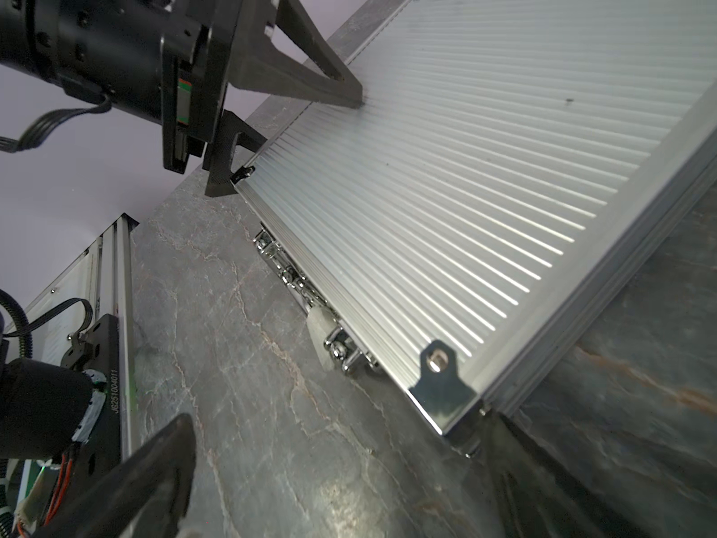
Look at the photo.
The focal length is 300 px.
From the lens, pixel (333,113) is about 19.9 cm away.
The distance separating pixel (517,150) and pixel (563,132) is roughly 1.5 cm.
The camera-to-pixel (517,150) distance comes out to 12.4 cm.
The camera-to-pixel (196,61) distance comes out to 12.7 cm.
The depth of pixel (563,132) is 11.9 cm.
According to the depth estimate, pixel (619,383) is 12.5 cm from the camera.
